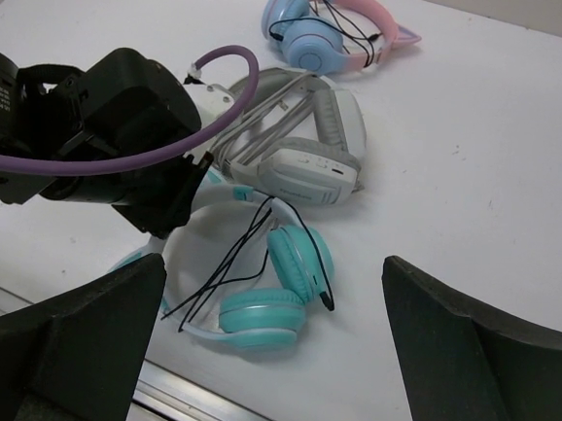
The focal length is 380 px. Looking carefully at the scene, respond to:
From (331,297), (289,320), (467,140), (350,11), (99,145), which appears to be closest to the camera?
(99,145)

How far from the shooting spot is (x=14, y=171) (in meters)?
0.202

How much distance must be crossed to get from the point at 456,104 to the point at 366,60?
0.489 ft

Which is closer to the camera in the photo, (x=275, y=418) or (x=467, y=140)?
(x=275, y=418)

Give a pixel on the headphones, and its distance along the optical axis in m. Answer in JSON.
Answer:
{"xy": [293, 262], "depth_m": 0.388}

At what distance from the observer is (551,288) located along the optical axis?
0.437 metres

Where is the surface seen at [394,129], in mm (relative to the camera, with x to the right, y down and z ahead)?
(161, -115, 541)

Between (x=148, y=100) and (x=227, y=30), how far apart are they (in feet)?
1.530

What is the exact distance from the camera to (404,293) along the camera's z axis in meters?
0.123

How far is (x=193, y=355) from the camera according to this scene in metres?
0.415

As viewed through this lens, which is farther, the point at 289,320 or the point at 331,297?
the point at 331,297

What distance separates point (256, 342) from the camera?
36.3cm

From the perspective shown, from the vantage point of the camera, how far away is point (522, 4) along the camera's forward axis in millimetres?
602

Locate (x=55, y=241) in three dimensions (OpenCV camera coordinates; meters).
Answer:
(-0.281, 0.039, 0.476)

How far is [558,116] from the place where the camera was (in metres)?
0.547

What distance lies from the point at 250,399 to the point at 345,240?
20.9cm

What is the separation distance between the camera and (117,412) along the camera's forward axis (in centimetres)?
11.0
